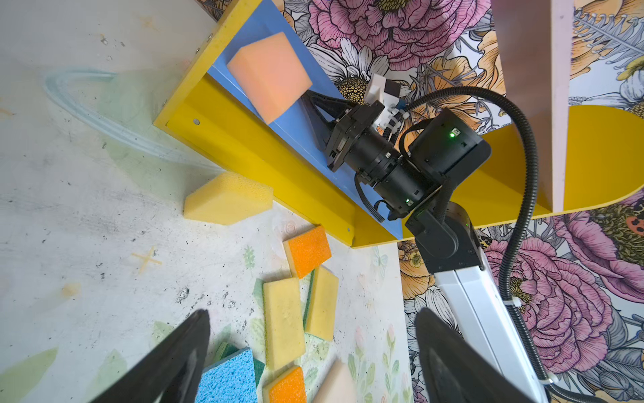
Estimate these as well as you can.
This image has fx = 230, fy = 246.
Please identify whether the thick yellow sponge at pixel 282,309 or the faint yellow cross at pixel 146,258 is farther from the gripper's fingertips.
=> the thick yellow sponge
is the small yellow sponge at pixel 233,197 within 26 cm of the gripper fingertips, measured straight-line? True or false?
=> true
